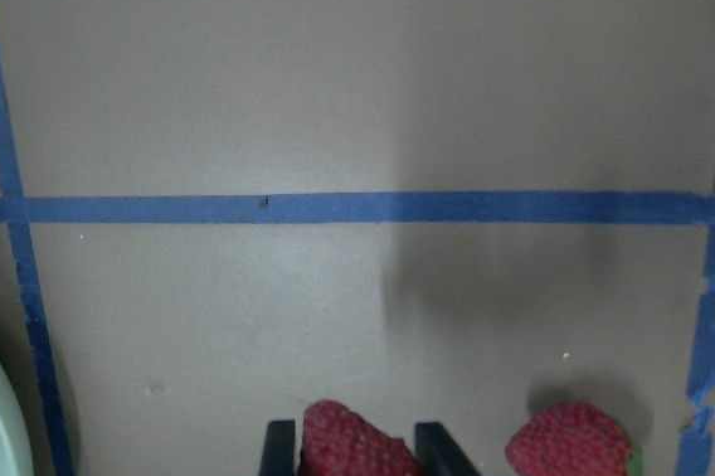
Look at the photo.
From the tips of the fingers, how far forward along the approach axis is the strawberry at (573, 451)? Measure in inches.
0.3 inches along the approach axis.
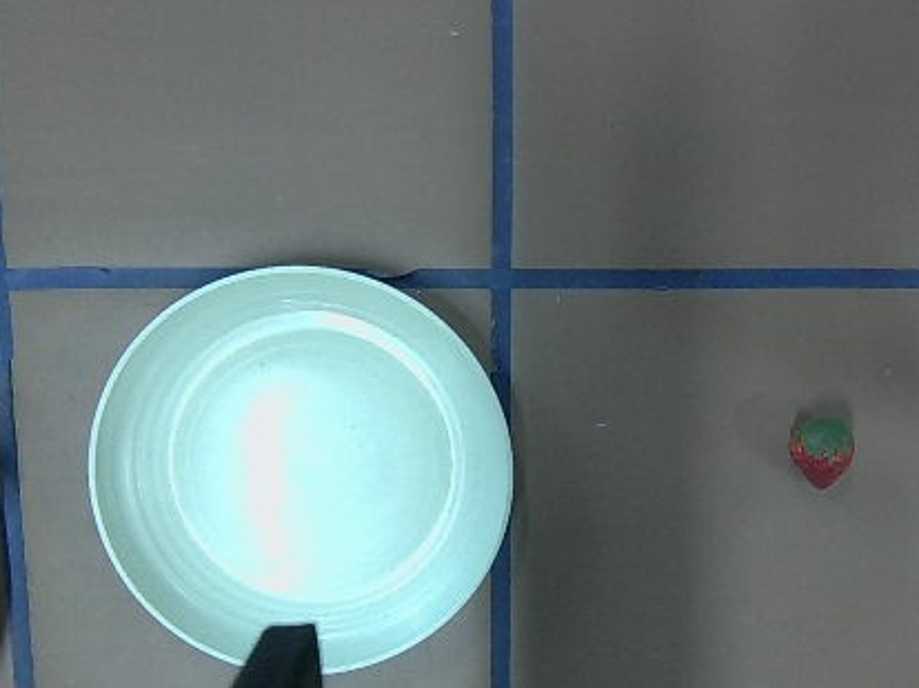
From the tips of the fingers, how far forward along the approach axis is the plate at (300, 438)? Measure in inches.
13.3 inches along the approach axis.
